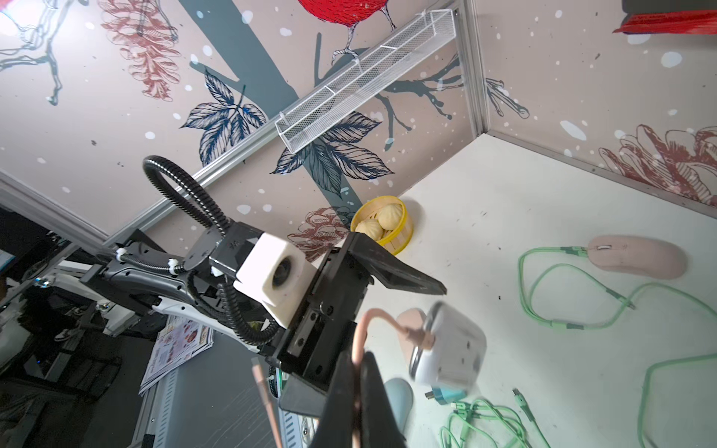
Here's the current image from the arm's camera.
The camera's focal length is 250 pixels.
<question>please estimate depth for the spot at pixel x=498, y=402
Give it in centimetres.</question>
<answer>~39.2 centimetres</answer>
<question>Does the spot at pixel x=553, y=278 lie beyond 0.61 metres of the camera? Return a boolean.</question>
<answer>false</answer>
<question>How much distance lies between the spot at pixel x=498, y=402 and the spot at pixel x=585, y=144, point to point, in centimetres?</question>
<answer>~55.6 centimetres</answer>
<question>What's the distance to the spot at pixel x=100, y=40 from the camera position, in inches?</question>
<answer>~17.8 inches</answer>
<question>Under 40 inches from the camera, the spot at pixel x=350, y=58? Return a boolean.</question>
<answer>true</answer>
